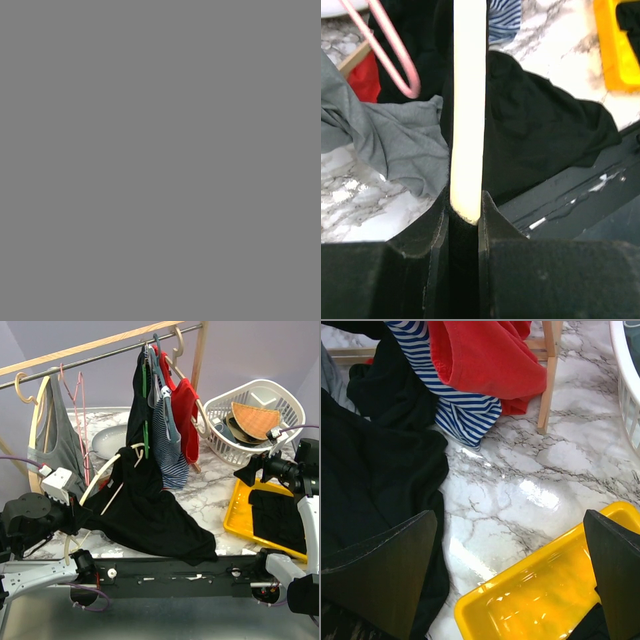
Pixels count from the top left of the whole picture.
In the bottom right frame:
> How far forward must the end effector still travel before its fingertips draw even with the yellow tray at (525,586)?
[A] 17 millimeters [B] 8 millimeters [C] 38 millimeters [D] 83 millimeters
[C]
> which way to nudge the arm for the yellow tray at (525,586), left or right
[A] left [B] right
[B]
